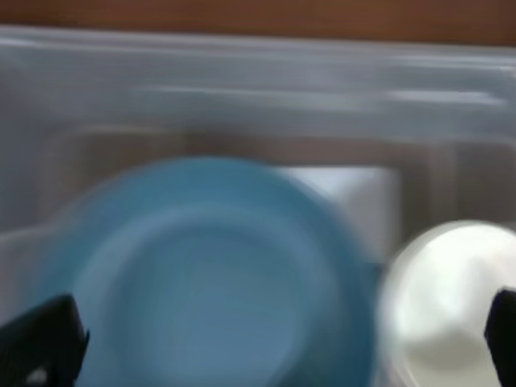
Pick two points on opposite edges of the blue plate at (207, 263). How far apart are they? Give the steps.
Actual size ≈ 18.9 cm
Edge pixels: (37, 279), (371, 279)
Size in the image = 371 − 37 = 334 px
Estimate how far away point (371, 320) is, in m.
0.248
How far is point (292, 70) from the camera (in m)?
0.219
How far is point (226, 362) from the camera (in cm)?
27.4
